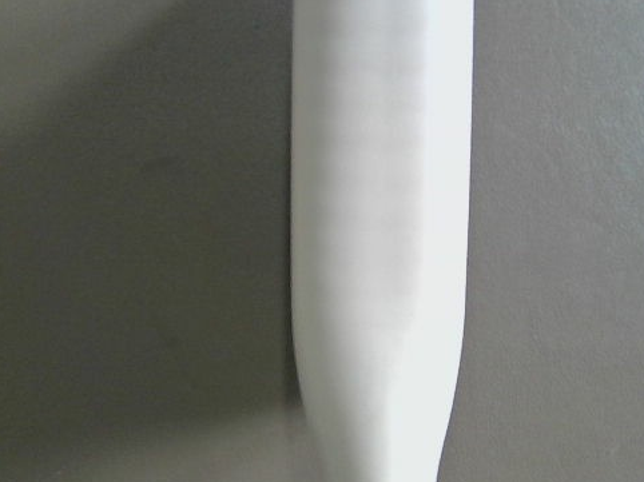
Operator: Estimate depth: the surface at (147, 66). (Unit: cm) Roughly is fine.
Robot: 20 cm
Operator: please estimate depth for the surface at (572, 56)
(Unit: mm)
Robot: 198 mm
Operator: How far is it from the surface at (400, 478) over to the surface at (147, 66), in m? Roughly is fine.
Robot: 0.15 m
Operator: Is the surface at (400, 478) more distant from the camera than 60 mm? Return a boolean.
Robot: true
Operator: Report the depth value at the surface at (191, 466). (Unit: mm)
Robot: 202 mm
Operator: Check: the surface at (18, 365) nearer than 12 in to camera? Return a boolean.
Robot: true
